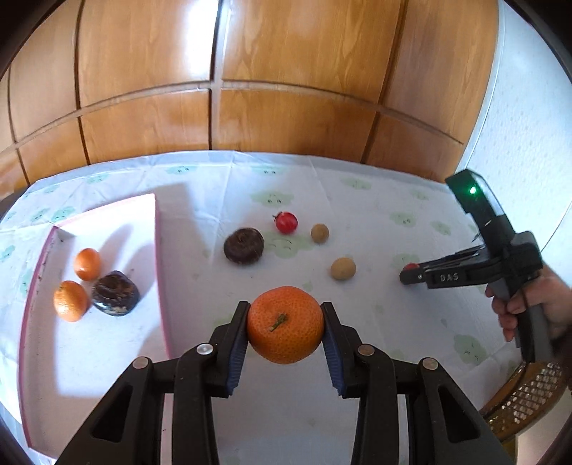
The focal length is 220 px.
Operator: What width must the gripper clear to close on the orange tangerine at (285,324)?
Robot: 3.6 cm.
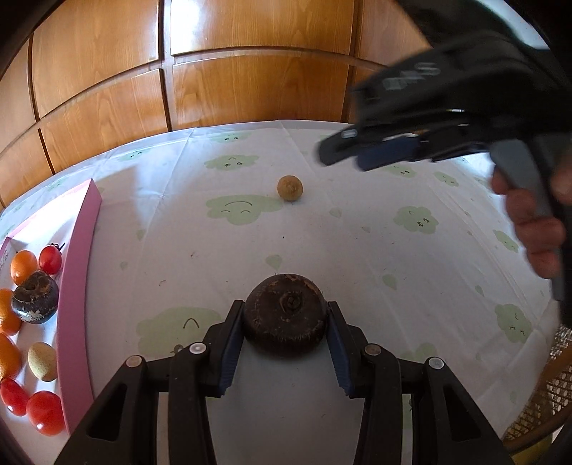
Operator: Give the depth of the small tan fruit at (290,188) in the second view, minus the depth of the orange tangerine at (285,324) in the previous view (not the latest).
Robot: 10.0 cm.
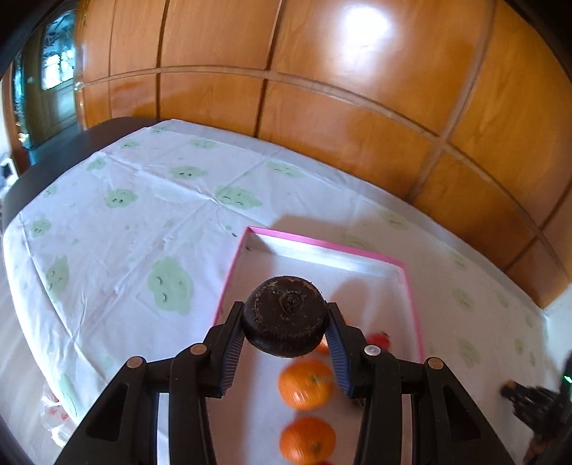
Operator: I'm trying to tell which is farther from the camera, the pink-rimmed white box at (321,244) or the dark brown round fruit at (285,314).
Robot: The pink-rimmed white box.
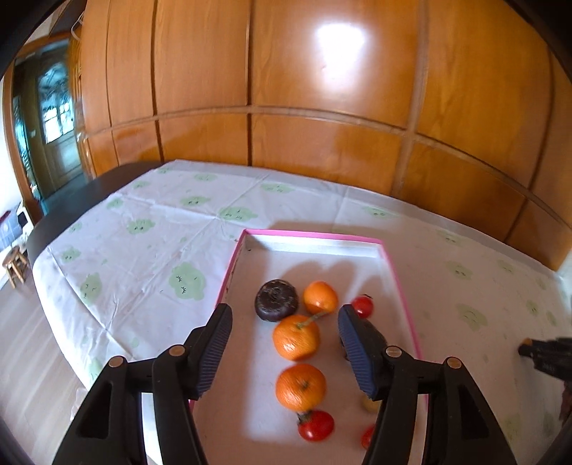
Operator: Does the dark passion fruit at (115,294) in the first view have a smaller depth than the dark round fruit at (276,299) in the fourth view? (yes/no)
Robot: Yes.
